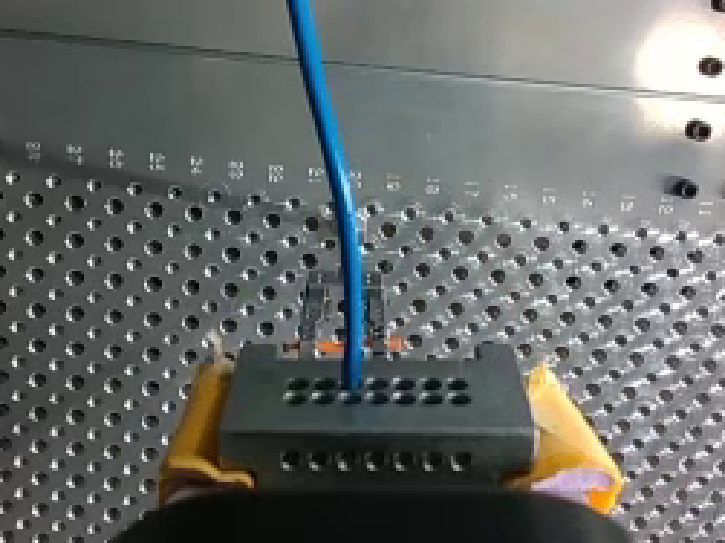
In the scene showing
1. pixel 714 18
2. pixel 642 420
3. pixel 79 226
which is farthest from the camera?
pixel 642 420

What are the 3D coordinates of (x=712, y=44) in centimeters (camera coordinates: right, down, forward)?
(16.8, -10.9, 42.0)

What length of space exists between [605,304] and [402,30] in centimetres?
17.7

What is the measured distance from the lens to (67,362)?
0.467m

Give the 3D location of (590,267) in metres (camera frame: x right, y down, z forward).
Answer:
(0.120, -0.002, 0.456)

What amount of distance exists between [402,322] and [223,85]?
0.502 ft

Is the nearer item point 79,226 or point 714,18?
point 714,18

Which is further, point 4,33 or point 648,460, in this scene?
point 648,460

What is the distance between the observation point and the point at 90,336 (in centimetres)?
46.4

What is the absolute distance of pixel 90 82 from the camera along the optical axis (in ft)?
1.386

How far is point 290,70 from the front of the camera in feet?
1.381

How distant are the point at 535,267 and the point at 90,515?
285mm

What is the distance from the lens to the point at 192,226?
17.49 inches

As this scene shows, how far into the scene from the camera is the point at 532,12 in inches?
16.32

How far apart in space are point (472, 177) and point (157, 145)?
158 mm

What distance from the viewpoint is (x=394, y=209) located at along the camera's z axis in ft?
1.454

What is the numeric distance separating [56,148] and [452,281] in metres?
0.211

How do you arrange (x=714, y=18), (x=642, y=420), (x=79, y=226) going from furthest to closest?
(x=642, y=420) → (x=79, y=226) → (x=714, y=18)

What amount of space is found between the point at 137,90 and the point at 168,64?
20 millimetres

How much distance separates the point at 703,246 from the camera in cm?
45.1

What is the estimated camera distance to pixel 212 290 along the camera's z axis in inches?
17.93

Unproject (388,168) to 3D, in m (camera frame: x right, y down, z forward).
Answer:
(0.013, -0.052, 0.437)

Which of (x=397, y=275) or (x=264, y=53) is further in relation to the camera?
(x=397, y=275)
